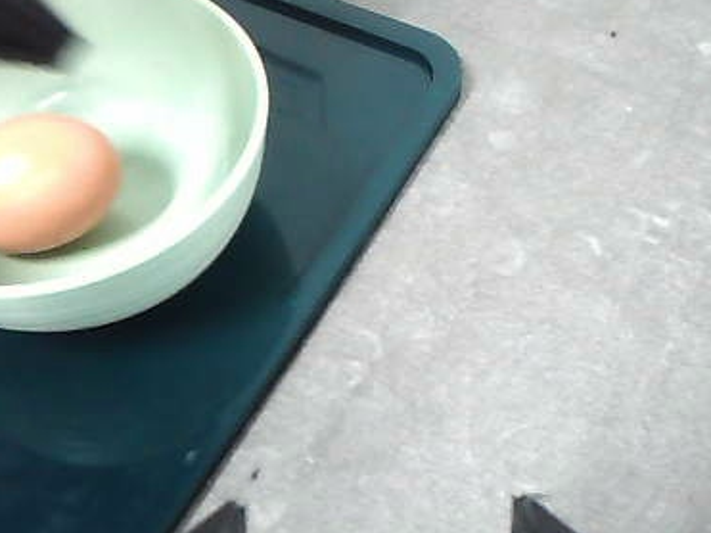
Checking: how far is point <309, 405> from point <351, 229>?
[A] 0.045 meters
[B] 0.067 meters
[B]
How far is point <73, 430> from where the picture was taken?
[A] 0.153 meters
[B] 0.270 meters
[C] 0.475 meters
[B]
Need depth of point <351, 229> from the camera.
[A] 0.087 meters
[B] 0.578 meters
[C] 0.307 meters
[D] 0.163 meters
[C]
